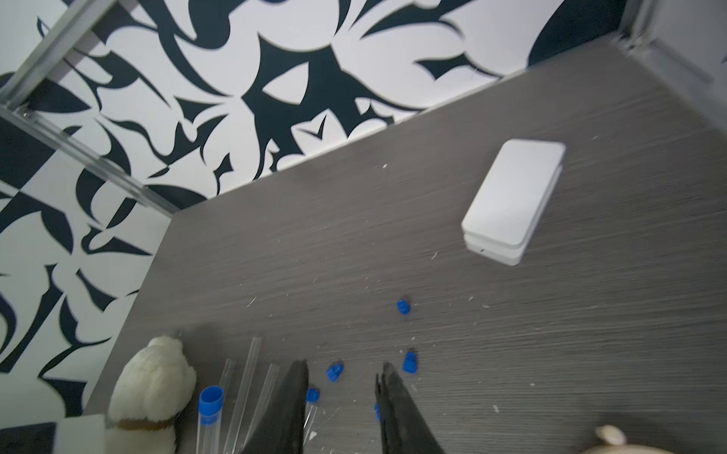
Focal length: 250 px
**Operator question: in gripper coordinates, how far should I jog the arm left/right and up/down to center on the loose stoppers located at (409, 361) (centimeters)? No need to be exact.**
right 7 centimeters, down 18 centimeters

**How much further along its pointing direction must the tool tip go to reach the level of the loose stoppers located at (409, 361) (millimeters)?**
147 millimeters

